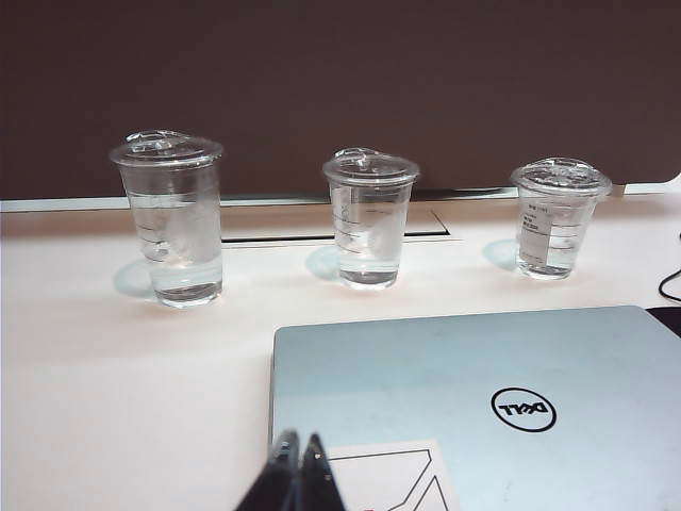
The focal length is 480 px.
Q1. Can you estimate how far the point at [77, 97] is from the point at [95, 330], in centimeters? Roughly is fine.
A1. 36 centimetres

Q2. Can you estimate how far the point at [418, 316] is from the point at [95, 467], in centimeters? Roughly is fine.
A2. 28 centimetres

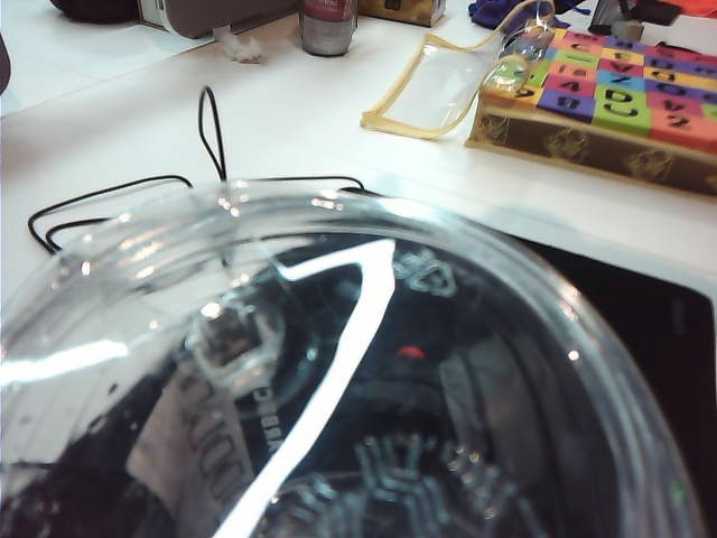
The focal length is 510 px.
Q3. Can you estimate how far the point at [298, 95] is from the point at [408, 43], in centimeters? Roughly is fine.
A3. 28 centimetres

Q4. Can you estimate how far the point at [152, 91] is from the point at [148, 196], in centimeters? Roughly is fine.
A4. 22 centimetres

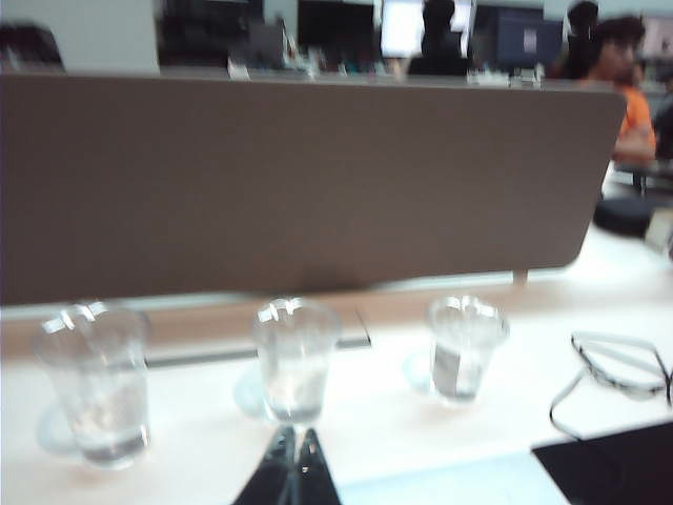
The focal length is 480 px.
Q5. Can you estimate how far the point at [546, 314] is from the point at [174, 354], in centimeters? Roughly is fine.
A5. 57 centimetres

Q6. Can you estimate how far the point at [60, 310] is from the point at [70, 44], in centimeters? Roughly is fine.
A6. 162 centimetres

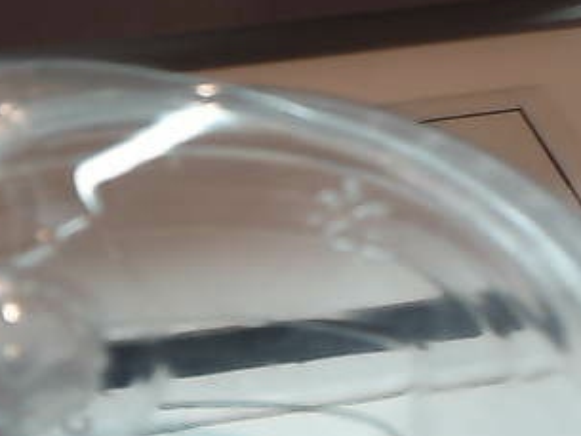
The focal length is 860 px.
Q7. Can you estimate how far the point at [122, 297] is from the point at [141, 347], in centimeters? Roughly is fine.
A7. 2 centimetres

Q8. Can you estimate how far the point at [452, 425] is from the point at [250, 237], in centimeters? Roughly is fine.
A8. 8 centimetres

